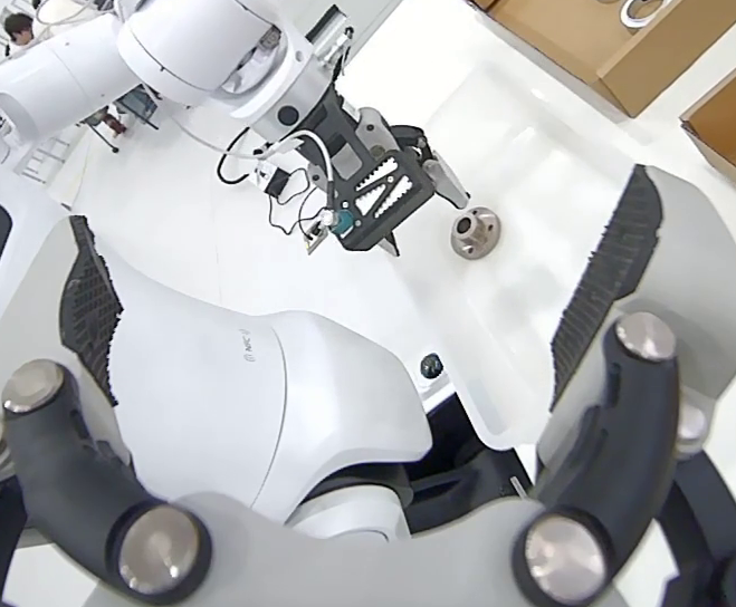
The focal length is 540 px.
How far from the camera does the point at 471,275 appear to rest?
1.801 ft

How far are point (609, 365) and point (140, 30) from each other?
364 mm

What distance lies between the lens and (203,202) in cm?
318.6

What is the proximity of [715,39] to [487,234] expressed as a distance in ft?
0.888

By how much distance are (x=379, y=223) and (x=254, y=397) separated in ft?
0.753

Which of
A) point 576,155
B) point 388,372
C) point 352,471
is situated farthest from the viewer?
point 388,372

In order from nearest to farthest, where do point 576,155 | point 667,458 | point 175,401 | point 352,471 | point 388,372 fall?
1. point 667,458
2. point 175,401
3. point 576,155
4. point 352,471
5. point 388,372

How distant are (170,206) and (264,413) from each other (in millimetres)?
3372

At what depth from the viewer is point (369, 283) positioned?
1.854m

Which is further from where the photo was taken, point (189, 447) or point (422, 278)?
point (422, 278)

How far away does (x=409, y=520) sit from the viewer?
0.602m

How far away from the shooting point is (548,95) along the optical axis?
1.775 ft

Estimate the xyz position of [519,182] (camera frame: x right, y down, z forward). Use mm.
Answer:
(150, -120, 536)

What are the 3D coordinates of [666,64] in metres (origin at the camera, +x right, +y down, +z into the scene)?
(0.257, -0.202, 0.427)

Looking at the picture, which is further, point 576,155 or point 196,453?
point 576,155

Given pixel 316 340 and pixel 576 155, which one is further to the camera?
pixel 316 340

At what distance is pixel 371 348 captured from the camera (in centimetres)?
63.6

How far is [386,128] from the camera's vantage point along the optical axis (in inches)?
15.87

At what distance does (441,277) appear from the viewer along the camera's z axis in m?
0.578

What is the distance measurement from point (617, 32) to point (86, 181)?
5.357 m

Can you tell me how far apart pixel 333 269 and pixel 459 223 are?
150.9 centimetres

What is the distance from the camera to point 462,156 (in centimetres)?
61.0

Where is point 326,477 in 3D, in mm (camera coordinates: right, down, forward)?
(-43, 159, 536)
